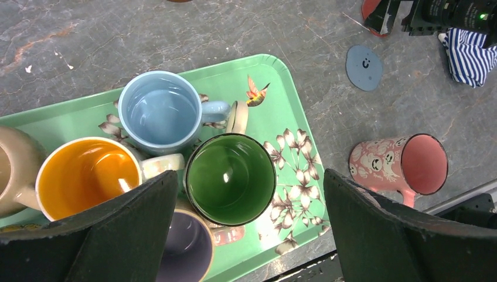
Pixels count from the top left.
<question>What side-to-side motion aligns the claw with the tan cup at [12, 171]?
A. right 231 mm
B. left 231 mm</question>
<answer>B. left 231 mm</answer>
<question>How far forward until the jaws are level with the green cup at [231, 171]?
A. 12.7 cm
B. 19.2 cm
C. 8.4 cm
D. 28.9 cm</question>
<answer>A. 12.7 cm</answer>
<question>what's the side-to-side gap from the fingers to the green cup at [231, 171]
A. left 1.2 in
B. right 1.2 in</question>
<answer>A. left 1.2 in</answer>
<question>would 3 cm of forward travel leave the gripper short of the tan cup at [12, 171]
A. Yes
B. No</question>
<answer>A. Yes</answer>
